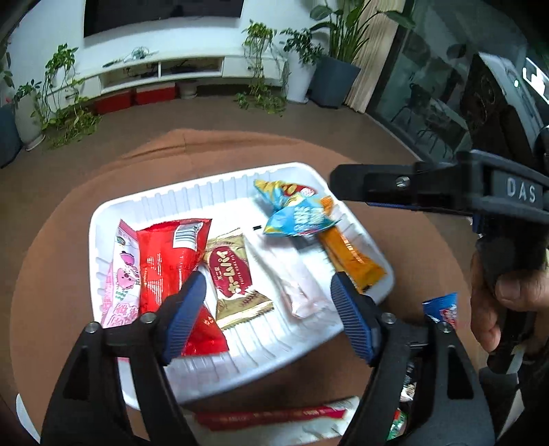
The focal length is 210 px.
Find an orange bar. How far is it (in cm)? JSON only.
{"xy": [350, 254], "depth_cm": 21.8}
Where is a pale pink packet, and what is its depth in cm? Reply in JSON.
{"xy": [299, 285], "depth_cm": 18.9}
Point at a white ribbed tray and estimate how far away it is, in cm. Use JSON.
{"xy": [220, 192], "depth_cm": 23.2}
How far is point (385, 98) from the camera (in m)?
1.840
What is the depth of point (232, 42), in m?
1.265
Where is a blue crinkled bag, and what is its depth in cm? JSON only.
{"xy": [299, 213], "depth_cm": 21.5}
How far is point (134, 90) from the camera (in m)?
1.154
